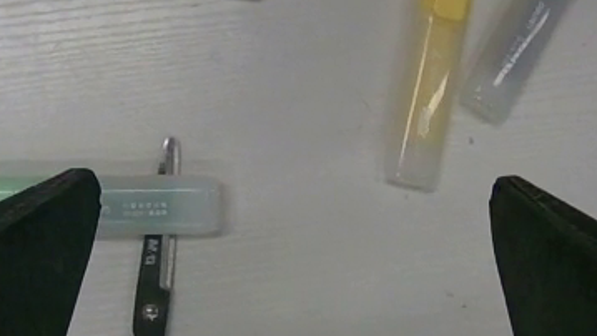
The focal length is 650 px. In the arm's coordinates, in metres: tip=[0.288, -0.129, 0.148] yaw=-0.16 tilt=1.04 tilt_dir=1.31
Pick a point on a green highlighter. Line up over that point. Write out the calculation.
Green highlighter: at (162, 203)
Where the gripper would land: (248, 196)
Offset right in the image ≈ -0.035 m
Offset up in the image ≈ -0.004 m
Image right, in the arm's axes = (cos(yaw), sin(yaw)) = (cos(-0.16), sin(-0.16)) = (0.987, -0.159)
Image up, in the arm's axes = (-sin(yaw), cos(yaw)) = (0.159, 0.987)
Move = offset right × image right + offset up × image up = -0.035 × (0.987, -0.159) + (-0.004) × (0.159, 0.987) = (-0.035, 0.002) m
Goal = tip + move = (0.288, -0.129) + (-0.035, 0.002) = (0.253, -0.127) m
Distance to move = √((-0.035)² + 0.002²) = 0.035 m
Lined up before moving (within 0.02 m)? 0.035 ≥ 0.02, so no
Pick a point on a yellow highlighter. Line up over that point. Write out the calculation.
Yellow highlighter: at (430, 55)
Where the gripper would land: (248, 196)
Offset right in the image ≈ 0.075 m
Offset up in the image ≈ 0.062 m
Image right, in the arm's axes = (cos(yaw), sin(yaw)) = (cos(-0.16), sin(-0.16)) = (0.987, -0.159)
Image up, in the arm's axes = (-sin(yaw), cos(yaw)) = (0.159, 0.987)
Move = offset right × image right + offset up × image up = 0.075 × (0.987, -0.159) + 0.062 × (0.159, 0.987) = (0.084, 0.049) m
Goal = tip + move = (0.288, -0.129) + (0.084, 0.049) = (0.372, -0.080) m
Distance to move = √(0.084² + 0.049²) = 0.097 m
Lined up before moving (within 0.02 m)? 0.097 ≥ 0.02, so no
